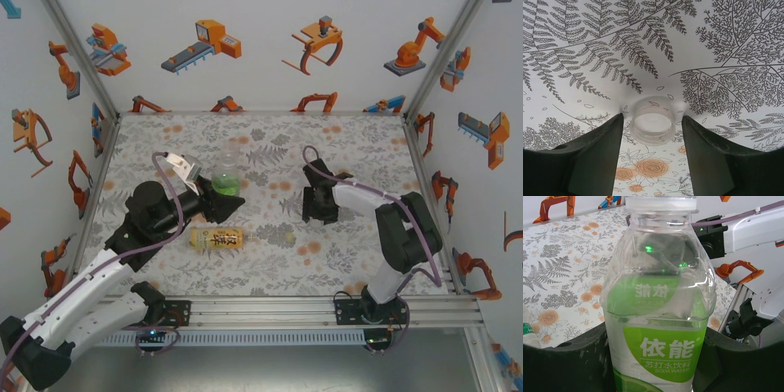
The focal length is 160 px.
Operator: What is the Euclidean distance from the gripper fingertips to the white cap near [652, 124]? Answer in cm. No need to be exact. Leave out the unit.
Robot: 1
